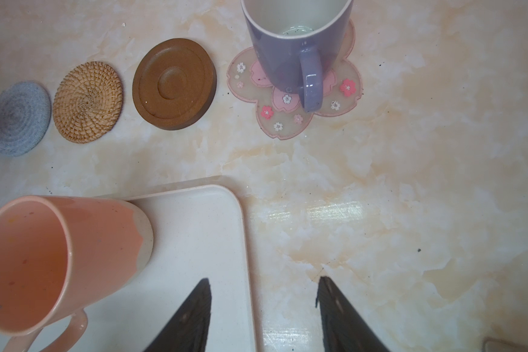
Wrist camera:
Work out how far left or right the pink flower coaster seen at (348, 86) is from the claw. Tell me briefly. 9.2 cm right to line up with the pink flower coaster seen at (348, 86).
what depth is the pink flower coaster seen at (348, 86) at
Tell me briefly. Maybe 22.2 cm.
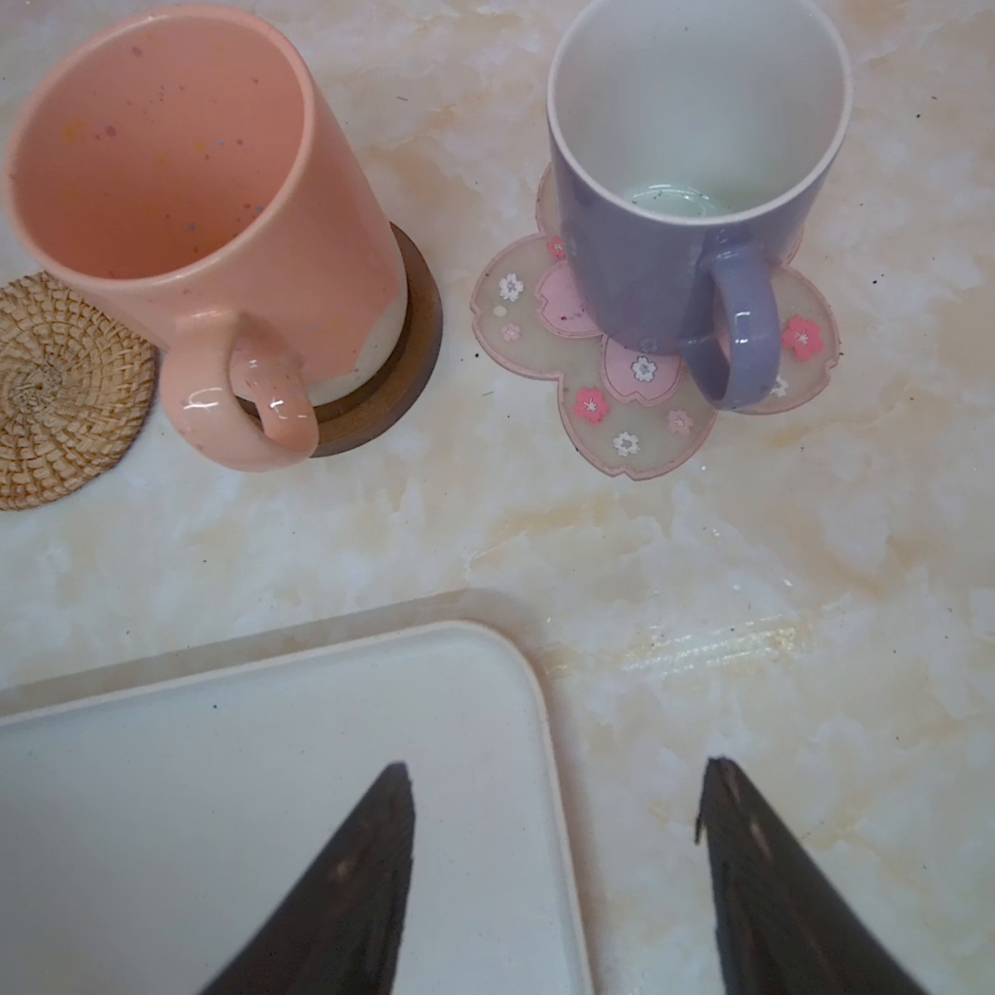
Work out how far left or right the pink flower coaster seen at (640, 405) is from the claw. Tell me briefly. 3.5 cm right to line up with the pink flower coaster seen at (640, 405).
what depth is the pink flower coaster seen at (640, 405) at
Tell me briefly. Maybe 23.3 cm.
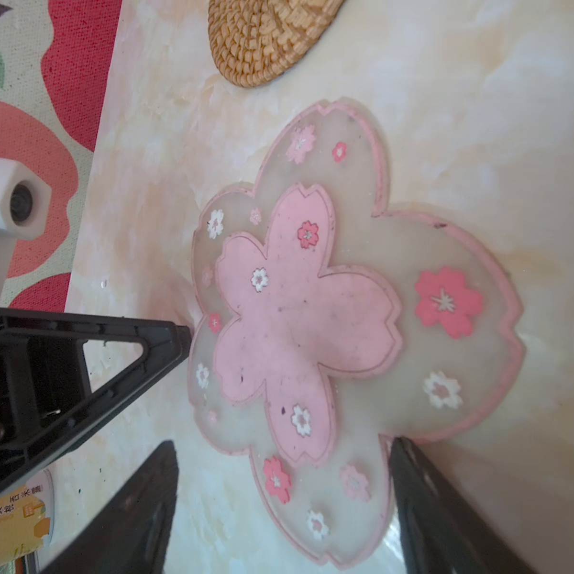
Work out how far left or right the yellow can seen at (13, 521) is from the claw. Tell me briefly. 28.3 cm left to line up with the yellow can seen at (13, 521).
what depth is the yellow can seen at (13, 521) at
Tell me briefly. Maybe 34.0 cm.
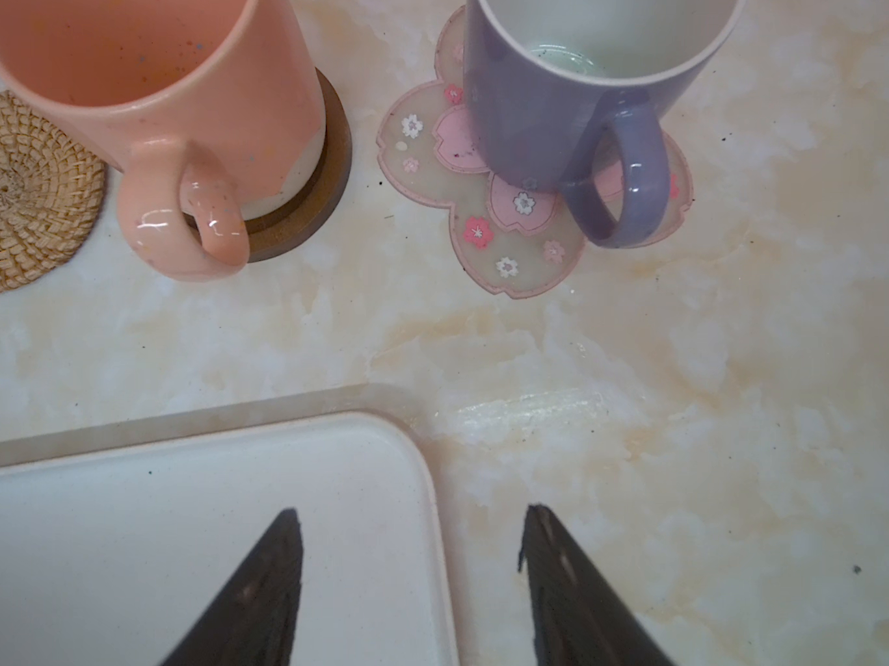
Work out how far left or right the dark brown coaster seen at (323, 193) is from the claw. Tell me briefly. 4.3 cm left to line up with the dark brown coaster seen at (323, 193).
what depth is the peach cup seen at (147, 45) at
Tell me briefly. Maybe 19.1 cm.
